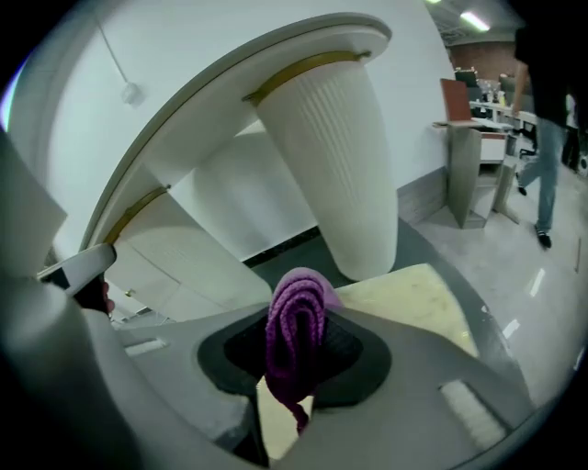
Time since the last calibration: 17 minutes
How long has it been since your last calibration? 17 minutes.
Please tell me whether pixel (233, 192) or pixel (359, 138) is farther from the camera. pixel (233, 192)
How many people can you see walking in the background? I can see one person walking there.
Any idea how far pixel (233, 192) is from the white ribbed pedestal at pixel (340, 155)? 593 mm
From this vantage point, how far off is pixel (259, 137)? 534 mm
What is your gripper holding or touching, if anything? My gripper is holding a folded purple cloth.
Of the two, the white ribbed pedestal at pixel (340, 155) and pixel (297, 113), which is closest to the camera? pixel (297, 113)
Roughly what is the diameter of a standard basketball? About 24 centimetres.
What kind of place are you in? I'm indoors in what looks like an office or workspace, with white walls and a shiny floor.
